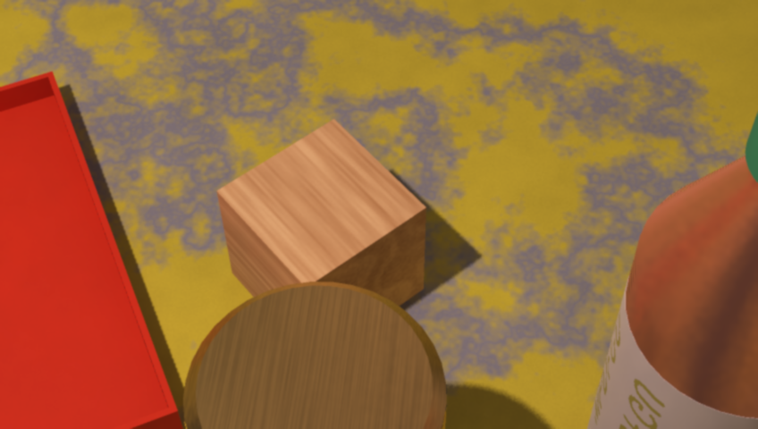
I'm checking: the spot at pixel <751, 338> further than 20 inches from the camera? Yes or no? No
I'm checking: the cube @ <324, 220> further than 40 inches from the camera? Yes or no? No
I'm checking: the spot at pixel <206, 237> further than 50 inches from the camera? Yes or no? No
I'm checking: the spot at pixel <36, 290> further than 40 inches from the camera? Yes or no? No
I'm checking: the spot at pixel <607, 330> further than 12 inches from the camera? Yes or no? Yes
